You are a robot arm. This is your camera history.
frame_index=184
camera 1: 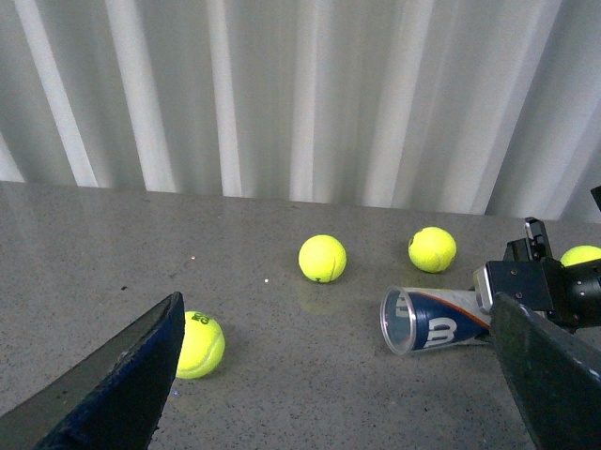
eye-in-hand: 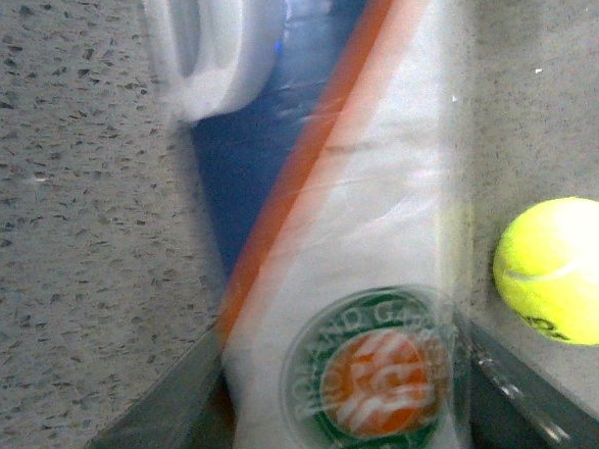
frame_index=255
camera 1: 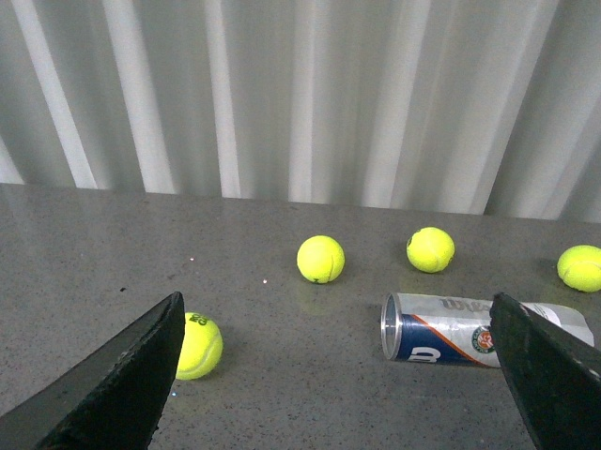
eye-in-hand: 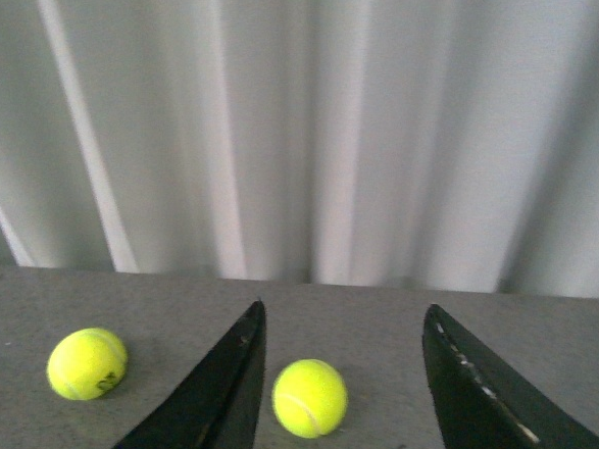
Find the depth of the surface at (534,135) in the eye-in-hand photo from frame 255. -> Approximately 43.1 centimeters.
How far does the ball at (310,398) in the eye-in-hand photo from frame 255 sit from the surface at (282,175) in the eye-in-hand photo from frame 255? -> They're about 26.6 centimeters apart.
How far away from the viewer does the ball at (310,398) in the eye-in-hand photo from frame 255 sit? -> The depth is 35.0 centimeters.
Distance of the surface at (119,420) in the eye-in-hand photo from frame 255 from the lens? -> 39.3 centimeters from the camera.
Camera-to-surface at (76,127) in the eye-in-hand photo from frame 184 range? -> Looks like 10.8 centimeters.
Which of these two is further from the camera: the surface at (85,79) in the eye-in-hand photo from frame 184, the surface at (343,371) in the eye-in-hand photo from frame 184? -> The surface at (85,79) in the eye-in-hand photo from frame 184 is further away.
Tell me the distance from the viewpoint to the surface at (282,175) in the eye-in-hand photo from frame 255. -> Maybe 50.8 centimeters.
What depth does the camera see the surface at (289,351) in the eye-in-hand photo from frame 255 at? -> Roughly 47.1 centimeters.
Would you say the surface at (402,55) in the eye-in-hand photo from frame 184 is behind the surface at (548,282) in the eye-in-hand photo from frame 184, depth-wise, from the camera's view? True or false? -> False.
